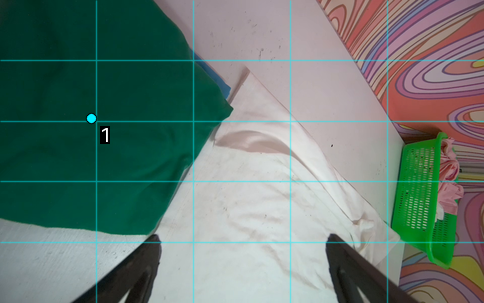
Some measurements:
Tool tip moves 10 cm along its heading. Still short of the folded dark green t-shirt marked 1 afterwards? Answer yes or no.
No.

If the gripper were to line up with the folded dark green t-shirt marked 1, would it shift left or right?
Left.

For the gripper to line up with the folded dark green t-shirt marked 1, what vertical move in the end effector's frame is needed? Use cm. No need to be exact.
Up 5 cm.

